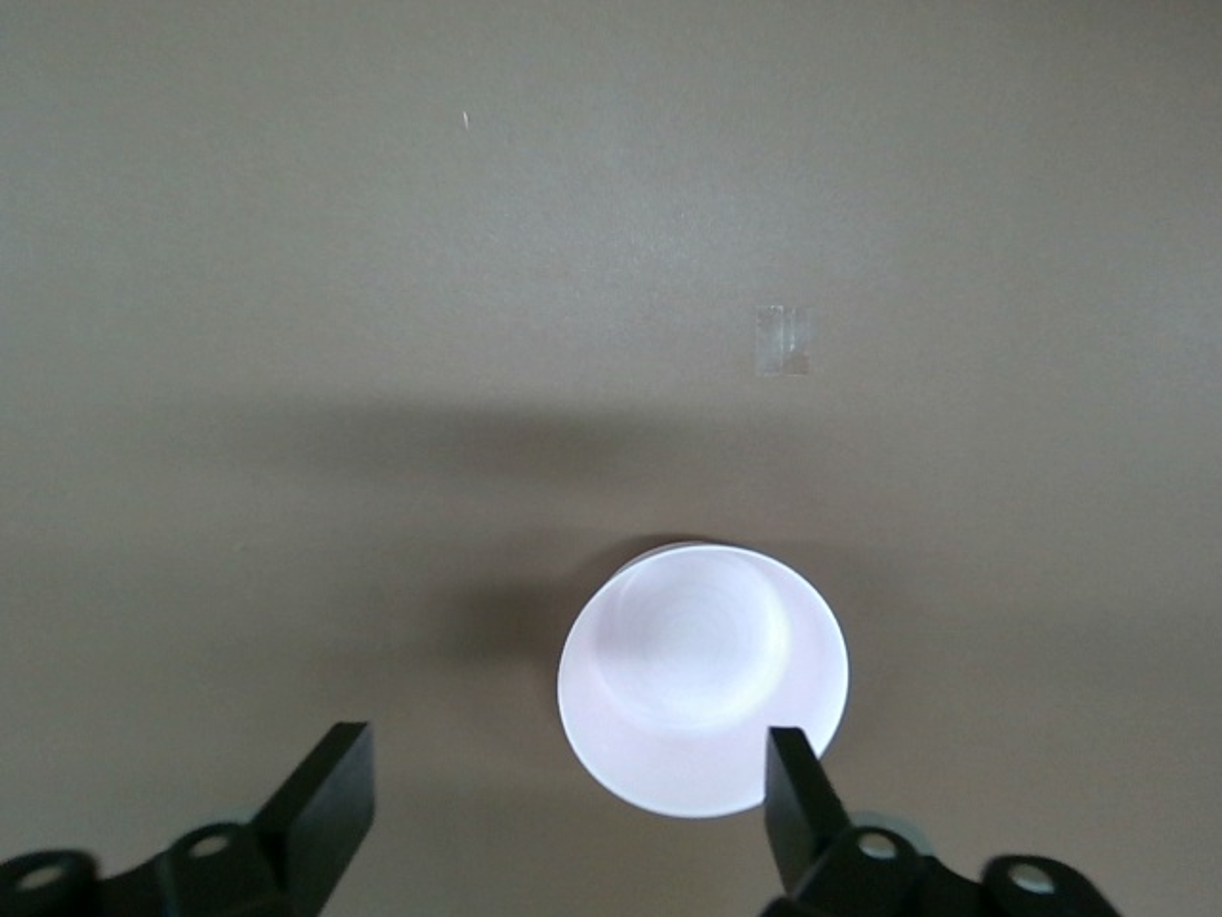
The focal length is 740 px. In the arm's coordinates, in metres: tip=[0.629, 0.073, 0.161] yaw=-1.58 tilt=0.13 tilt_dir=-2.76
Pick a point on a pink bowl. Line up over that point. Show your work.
Pink bowl: at (703, 702)
Where the gripper would land: (574, 529)
Error right in the image ≈ 0.058 m
Error up in the image ≈ -0.084 m
Image right, in the arm's axes = (cos(yaw), sin(yaw)) = (cos(-1.58), sin(-1.58)) = (-0.009, -1.000)
Image up, in the arm's axes = (-sin(yaw), cos(yaw)) = (1.000, -0.009)
Move = error right × image right + error up × image up = 0.058 × (-0.009, -1.000) + (-0.084) × (1.000, -0.009) = (-0.085, -0.057) m
Target = tip + move = (0.629, 0.073) + (-0.085, -0.057) = (0.544, 0.016) m
Distance to move = √((-0.085)² + (-0.057)²) = 0.102 m
Lined up before moving (within 0.02 m)? 0.102 ≥ 0.02, so no
